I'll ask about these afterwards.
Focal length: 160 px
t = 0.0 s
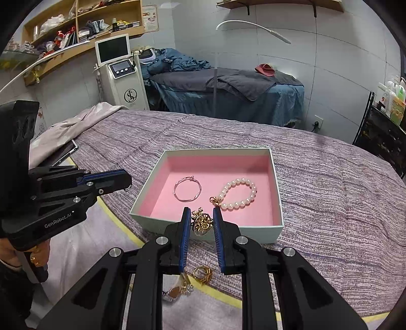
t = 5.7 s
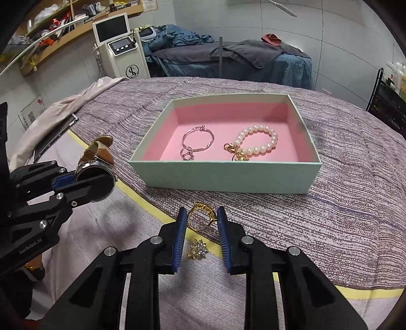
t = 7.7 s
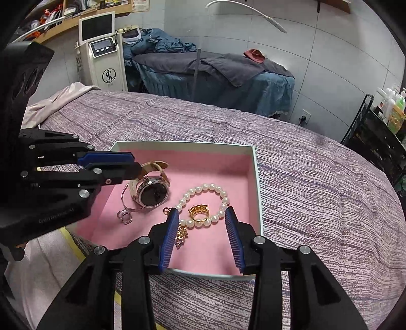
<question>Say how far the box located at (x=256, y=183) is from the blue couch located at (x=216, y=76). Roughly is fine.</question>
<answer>Around 27 inches</answer>
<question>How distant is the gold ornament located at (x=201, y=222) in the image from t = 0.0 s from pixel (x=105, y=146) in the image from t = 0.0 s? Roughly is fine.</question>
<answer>Around 17 inches</answer>
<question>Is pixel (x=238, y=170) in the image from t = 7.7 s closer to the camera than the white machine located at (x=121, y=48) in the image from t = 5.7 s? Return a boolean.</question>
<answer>True</answer>
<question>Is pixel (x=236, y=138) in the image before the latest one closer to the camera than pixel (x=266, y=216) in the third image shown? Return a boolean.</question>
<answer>False</answer>
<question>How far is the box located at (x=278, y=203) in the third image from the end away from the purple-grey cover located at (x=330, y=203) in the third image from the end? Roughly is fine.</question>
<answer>Around 5 inches</answer>
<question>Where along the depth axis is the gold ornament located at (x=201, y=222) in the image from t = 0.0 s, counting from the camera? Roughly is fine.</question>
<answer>Around 5 inches</answer>
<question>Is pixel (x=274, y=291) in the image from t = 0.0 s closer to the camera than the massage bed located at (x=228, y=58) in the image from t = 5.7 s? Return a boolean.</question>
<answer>True</answer>
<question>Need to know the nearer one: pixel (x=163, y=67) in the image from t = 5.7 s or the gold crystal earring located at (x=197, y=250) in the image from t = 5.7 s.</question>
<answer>The gold crystal earring located at (x=197, y=250) in the image from t = 5.7 s</answer>
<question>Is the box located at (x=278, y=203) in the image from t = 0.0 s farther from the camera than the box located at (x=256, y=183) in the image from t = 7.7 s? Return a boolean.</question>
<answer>True</answer>
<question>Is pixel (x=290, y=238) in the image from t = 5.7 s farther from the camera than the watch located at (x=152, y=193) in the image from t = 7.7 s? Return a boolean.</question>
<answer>False</answer>
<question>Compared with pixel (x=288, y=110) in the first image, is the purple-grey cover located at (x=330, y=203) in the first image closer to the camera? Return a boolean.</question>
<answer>True</answer>
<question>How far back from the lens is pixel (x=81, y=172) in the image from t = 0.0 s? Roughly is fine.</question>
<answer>Around 5 inches</answer>
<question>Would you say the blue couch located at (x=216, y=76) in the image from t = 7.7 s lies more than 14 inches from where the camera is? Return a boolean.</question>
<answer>True</answer>
